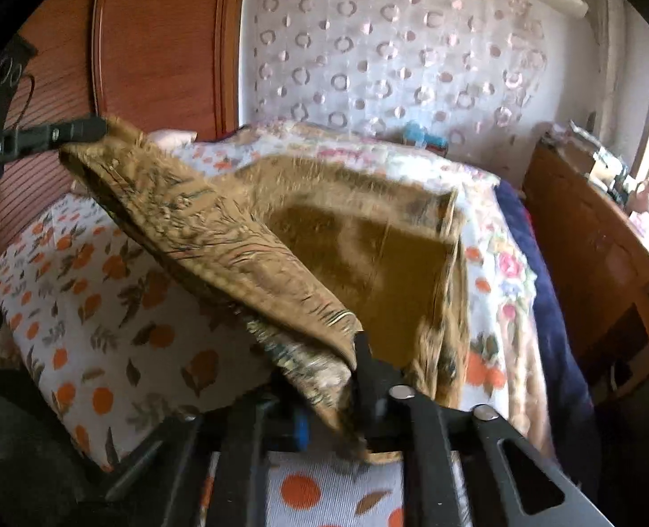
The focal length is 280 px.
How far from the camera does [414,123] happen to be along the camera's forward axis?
1764mm

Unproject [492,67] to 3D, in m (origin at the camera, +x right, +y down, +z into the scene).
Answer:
(1.117, -1.342, 1.254)

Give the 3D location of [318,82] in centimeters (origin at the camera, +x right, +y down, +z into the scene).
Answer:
(-5.2, -134.5, 173.5)

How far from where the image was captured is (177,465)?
46 mm

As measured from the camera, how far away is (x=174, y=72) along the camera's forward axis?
77.3 cm

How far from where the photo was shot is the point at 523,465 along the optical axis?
42 mm

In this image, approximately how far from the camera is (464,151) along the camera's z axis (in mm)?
1759

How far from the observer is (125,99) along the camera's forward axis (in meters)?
0.621

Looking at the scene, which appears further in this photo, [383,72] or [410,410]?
[383,72]

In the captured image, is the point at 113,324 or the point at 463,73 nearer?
the point at 113,324

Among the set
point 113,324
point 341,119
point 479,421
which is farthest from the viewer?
point 341,119

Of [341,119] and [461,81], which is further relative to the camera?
[341,119]

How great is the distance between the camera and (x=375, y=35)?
1.377 m

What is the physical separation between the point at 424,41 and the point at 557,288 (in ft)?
5.689

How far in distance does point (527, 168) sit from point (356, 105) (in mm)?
1399

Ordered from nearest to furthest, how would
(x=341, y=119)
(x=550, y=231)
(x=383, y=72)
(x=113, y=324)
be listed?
(x=113, y=324) → (x=550, y=231) → (x=383, y=72) → (x=341, y=119)

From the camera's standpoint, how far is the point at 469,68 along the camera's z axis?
4.368 ft

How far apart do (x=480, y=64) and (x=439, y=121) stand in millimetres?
560

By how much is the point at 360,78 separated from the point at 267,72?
0.735m

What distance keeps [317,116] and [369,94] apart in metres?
0.443

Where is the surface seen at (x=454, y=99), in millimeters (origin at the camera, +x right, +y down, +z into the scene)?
(895, -1159, 1537)

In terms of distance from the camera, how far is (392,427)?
67 millimetres

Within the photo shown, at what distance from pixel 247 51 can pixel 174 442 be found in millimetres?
2431
